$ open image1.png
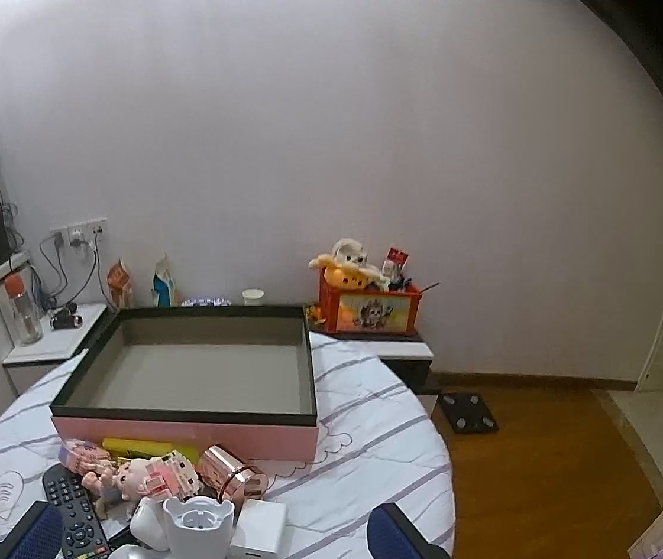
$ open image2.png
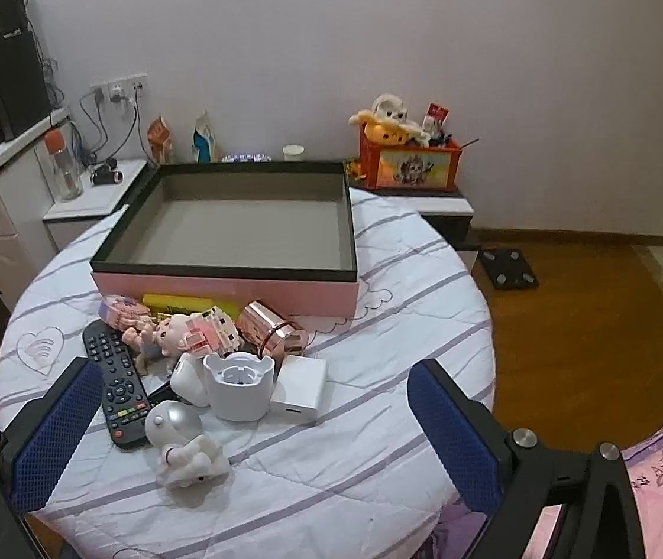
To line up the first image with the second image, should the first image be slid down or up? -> up
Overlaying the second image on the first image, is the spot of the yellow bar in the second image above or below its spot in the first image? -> above
